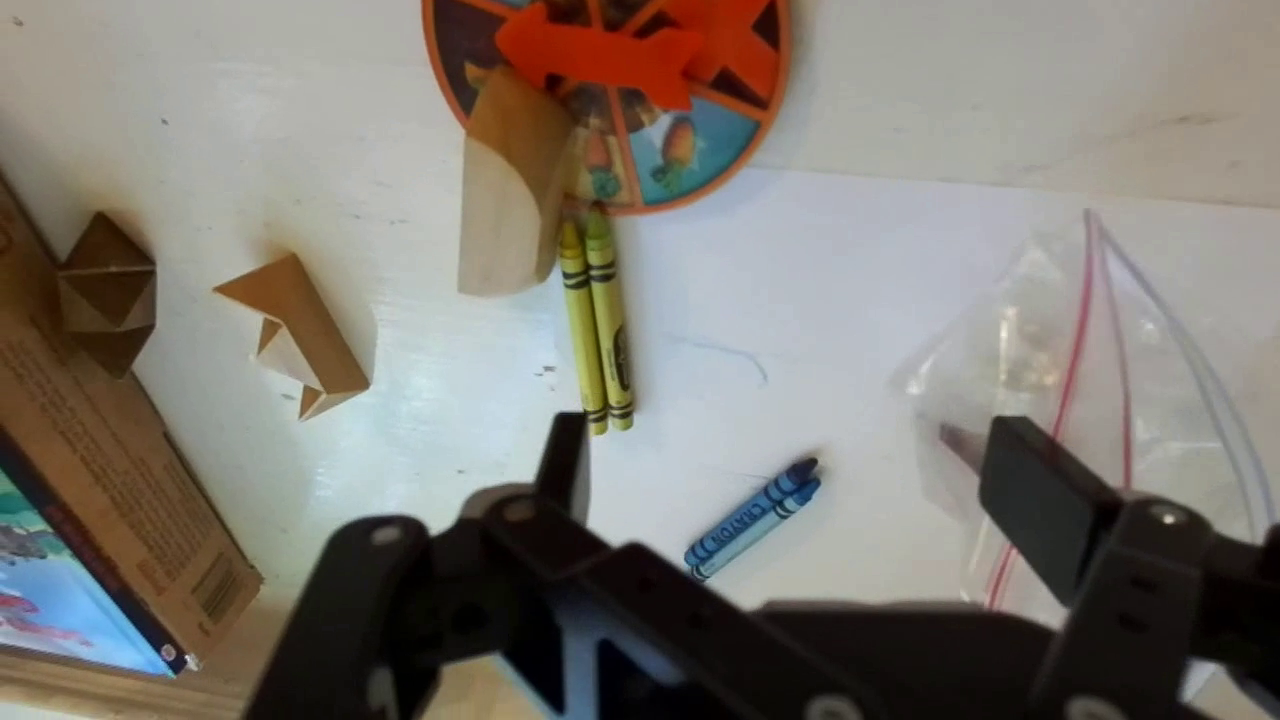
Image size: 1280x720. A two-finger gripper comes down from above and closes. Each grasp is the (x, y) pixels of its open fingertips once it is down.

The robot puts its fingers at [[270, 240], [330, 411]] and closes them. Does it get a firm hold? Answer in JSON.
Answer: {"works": true}

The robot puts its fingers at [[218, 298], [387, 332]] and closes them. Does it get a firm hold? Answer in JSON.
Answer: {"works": true}

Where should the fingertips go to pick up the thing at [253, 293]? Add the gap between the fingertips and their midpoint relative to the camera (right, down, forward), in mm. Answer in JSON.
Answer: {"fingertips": [[237, 241], [360, 408]], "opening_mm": 79, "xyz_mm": [-127, -12, 273]}

